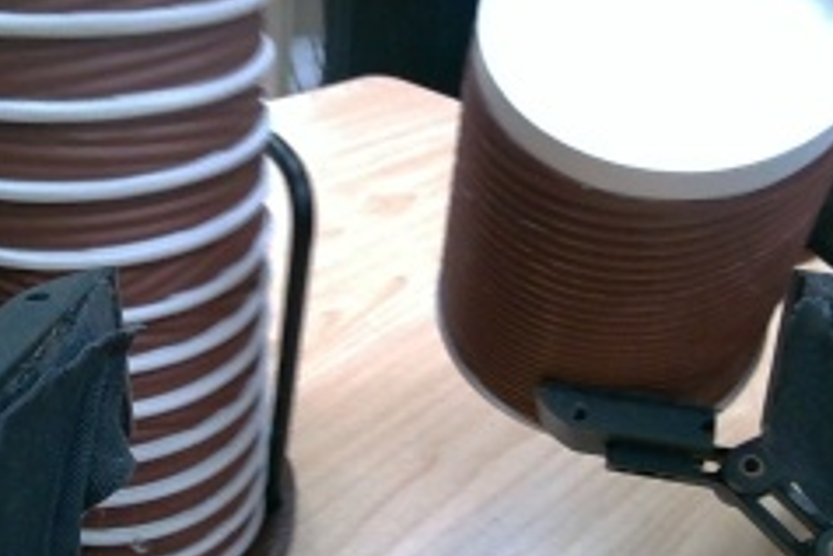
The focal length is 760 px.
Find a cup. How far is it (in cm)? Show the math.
Location: (677, 26)
Opposite edges: (465, 124), (826, 190)
Span in the image = sqrt((826 - 465)**2 + (190 - 124)**2) = 367 px
Actual span ~ 6.6 cm
Depth = focal length * actual span / span in the image = 760 * 6.6 / 367 = 13.7 cm
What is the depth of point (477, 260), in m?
0.168
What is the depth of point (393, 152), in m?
0.539
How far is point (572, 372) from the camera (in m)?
0.171
